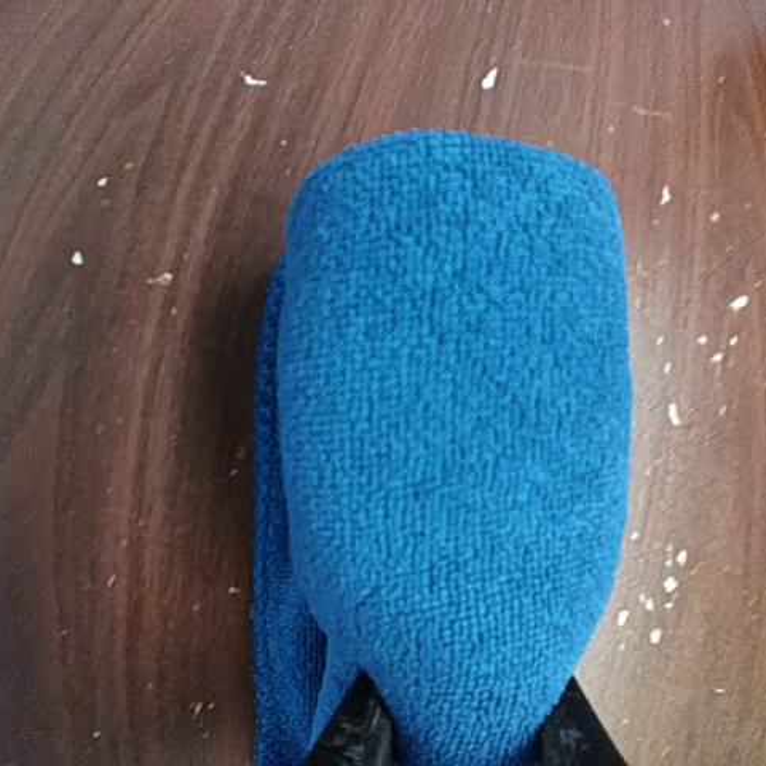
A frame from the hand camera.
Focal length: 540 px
Up or down in my own frame, to aim at the blue cloth @ (x=447, y=391)?

up

